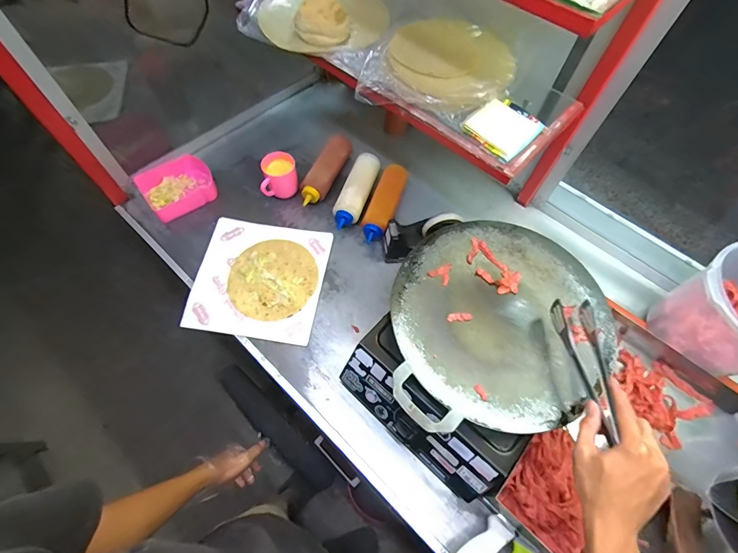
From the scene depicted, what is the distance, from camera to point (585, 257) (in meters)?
0.836

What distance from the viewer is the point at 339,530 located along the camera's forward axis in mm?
1324

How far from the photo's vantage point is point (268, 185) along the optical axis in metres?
0.793

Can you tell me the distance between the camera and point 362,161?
0.837 metres

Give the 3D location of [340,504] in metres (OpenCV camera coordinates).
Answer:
(-0.107, 0.849, 1.345)

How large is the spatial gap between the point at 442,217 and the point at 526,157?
187 millimetres

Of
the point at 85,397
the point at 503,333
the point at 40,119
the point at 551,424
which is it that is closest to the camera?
the point at 551,424

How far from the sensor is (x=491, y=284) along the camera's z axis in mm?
597

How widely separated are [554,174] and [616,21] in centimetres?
28.3

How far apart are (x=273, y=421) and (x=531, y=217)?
107.9 cm

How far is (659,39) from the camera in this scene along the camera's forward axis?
529 mm

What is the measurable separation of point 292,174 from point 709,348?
2.754ft

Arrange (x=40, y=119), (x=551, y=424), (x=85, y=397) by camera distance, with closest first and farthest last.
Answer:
(x=551, y=424), (x=40, y=119), (x=85, y=397)

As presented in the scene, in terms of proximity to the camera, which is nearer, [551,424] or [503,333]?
[551,424]

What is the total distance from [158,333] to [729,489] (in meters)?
2.118

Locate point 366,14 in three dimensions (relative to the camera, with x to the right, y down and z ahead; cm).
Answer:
(-0.6, -52.5, 72.5)

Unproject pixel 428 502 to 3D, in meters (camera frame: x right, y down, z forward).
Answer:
(0.096, 0.363, 0.579)

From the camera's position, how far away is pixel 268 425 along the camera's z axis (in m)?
1.301

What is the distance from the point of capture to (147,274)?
1684 millimetres

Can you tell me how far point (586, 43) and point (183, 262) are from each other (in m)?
0.903

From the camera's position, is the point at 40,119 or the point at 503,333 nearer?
the point at 503,333

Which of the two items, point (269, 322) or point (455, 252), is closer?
point (455, 252)

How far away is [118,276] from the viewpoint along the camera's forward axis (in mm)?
1681
